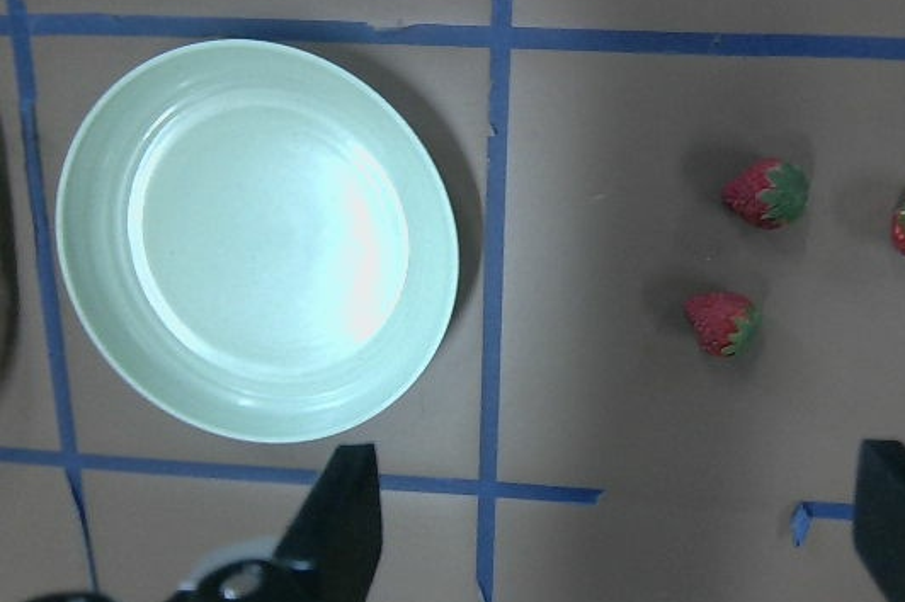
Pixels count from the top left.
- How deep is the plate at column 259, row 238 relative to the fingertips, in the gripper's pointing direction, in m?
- 0.239 meters from the fingertips.
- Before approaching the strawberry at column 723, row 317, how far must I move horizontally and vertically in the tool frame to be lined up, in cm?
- The in-plane displacement from the gripper axis to the strawberry at column 723, row 317 amounts to 6.1 centimeters to the right and 2.6 centimeters down.
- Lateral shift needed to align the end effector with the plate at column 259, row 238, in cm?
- For the plate at column 259, row 238: 16.5 centimeters to the left.
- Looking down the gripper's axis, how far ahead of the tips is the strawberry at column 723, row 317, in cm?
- About 21.1 centimeters, forward only.
